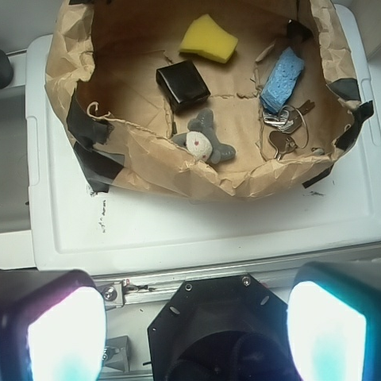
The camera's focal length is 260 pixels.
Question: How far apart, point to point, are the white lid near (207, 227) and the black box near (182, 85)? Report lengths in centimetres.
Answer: 15.4 centimetres

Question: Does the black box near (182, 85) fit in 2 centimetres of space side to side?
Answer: no

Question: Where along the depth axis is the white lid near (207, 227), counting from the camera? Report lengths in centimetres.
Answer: 28.7 centimetres

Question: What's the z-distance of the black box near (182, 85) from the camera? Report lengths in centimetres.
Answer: 27.3 centimetres

